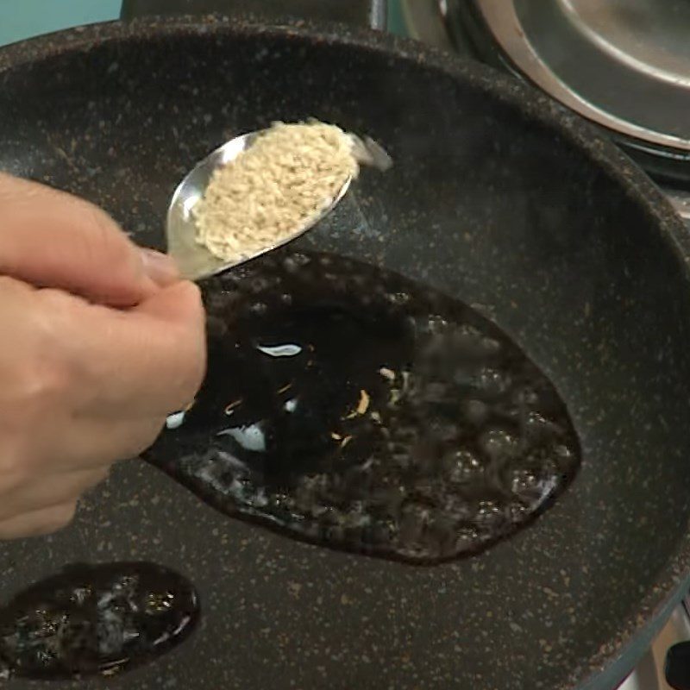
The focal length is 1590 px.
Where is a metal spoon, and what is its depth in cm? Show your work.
Pixel: (194, 191)
Endpoints: (176, 259), (354, 134)
Size in the image = √((354 - 176)² + (259 - 134)²) = 218 px
Physical size ≈ 6.2 cm
Depth = focal length · physical size / size in the image = 1590 · 6.2 / 218 = 45.2 cm
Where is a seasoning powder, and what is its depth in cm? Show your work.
Pixel: (272, 188)
Endpoints: (200, 243), (347, 134)
Size in the image = √((347 - 200)² + (243 - 134)²) = 183 px
Physical size ≈ 5.1 cm
Depth = focal length · physical size / size in the image = 1590 · 5.1 / 183 = 44.3 cm
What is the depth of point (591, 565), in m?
0.418
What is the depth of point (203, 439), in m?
0.430
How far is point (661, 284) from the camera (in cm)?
42.9
